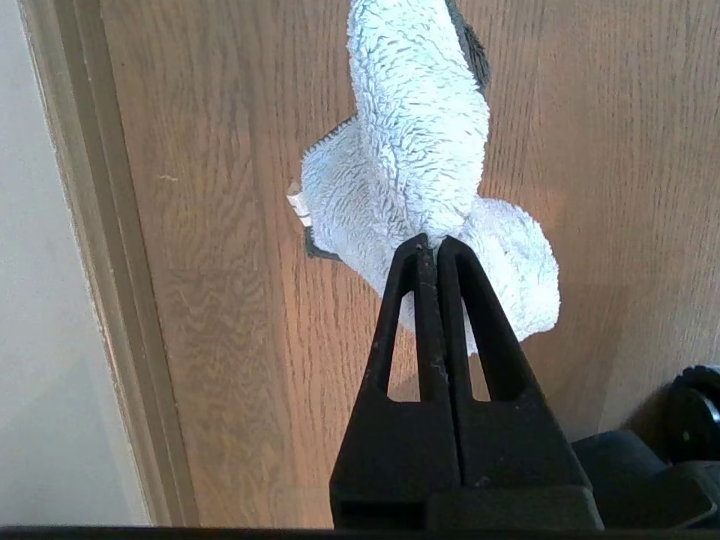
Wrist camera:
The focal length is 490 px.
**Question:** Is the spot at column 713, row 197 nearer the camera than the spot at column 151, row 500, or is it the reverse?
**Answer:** spot at column 713, row 197

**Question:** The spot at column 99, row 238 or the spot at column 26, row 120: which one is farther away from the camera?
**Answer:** spot at column 99, row 238

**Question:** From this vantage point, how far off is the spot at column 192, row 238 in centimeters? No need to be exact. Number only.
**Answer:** 49

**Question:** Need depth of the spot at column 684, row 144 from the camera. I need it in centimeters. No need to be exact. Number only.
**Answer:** 42

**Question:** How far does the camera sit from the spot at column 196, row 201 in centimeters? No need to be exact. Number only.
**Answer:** 48

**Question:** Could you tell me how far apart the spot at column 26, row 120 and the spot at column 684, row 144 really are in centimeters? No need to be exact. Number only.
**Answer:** 53

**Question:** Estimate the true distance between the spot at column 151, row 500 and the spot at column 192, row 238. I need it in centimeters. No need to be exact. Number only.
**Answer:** 30

